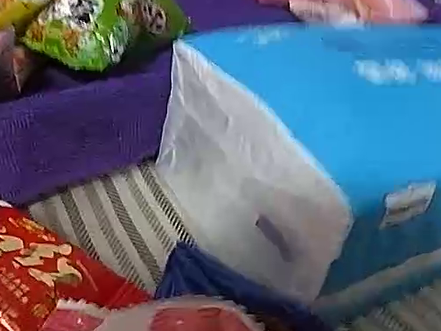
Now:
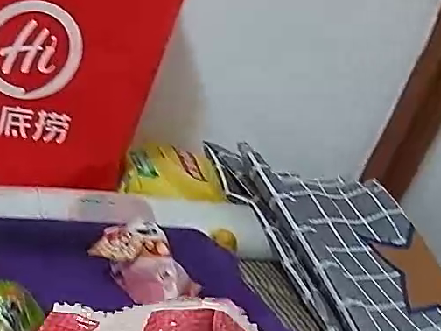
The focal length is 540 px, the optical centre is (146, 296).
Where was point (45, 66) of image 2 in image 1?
out of view
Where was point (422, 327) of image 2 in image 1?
out of view
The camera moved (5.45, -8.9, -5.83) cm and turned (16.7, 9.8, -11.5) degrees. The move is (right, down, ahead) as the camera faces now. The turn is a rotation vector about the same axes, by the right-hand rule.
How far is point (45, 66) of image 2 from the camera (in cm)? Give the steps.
Same point in image 1: out of view, so can't triangulate
Depth by eye ≈ 40.6 cm
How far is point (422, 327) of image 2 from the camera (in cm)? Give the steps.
Same point in image 1: out of view, so can't triangulate
Depth by eye ≈ 50.8 cm
